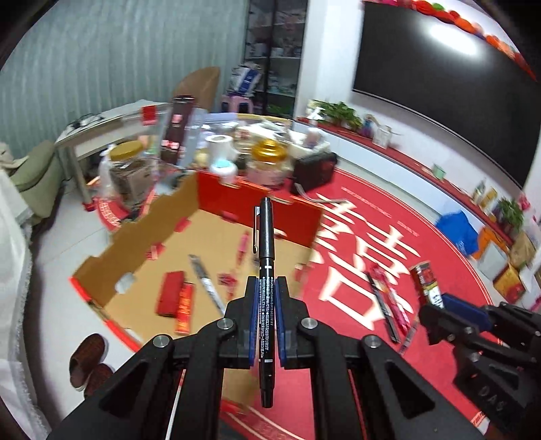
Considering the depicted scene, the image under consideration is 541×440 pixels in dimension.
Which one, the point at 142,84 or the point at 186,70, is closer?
the point at 142,84

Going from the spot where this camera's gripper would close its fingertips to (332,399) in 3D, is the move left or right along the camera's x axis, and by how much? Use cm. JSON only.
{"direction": "right", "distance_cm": 1.9}

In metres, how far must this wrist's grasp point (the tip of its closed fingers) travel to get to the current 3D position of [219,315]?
0.16

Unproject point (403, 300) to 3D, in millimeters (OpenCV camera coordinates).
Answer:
(242, 121, 291)

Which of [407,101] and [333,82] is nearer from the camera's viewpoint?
[407,101]

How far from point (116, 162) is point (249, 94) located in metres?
2.14

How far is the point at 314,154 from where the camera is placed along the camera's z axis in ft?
1.58

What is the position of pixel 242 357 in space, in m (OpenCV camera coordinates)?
(-0.008, 0.046, 0.065)

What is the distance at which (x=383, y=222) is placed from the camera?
455 millimetres

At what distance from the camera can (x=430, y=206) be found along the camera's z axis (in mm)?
1298

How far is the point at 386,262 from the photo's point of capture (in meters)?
0.36

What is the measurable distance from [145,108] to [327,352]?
2.179 feet

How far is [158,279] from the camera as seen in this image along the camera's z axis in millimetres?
284

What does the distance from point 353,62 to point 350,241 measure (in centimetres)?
204.2

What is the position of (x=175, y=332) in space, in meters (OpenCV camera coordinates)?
(-0.116, 0.131, 0.227)

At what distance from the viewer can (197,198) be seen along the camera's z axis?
39.5cm

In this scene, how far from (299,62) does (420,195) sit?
171.5cm

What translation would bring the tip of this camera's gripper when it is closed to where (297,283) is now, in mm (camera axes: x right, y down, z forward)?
(49, 45, 178)

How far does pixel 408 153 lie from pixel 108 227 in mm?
2166

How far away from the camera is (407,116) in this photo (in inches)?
51.77

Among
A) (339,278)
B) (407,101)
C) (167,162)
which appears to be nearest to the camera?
(339,278)

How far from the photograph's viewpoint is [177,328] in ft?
0.74

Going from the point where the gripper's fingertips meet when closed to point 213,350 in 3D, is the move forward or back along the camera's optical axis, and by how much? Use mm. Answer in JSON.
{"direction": "back", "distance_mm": 68}

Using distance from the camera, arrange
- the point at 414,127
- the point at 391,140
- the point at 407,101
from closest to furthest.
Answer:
the point at 407,101
the point at 414,127
the point at 391,140

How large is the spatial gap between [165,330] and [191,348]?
0.21 m

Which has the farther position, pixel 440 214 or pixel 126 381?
pixel 440 214

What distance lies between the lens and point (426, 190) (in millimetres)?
1273
